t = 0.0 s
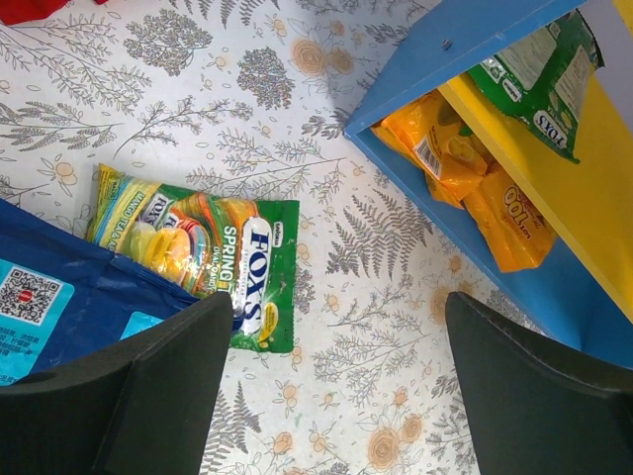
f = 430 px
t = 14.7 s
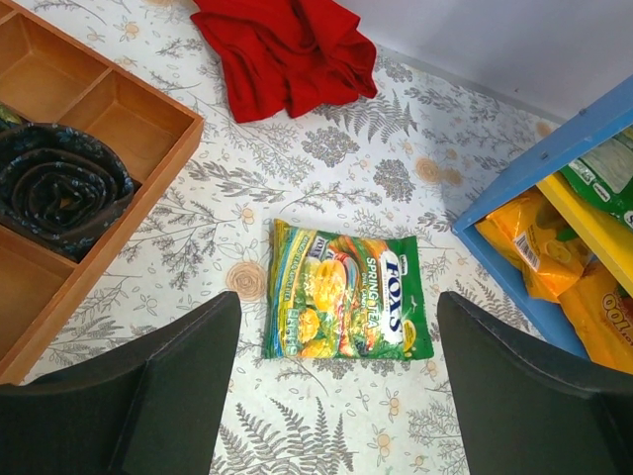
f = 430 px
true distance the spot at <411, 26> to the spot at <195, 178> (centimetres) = 39.4
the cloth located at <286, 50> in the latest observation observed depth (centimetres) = 49.0
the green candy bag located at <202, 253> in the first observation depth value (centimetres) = 33.6
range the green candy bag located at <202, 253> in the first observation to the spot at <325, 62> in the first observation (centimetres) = 24.9
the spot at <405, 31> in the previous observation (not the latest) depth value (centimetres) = 52.0
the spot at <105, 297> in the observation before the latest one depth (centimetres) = 28.6
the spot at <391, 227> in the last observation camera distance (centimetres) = 49.5
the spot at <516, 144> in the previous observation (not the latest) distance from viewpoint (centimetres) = 36.9
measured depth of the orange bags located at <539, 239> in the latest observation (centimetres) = 48.4
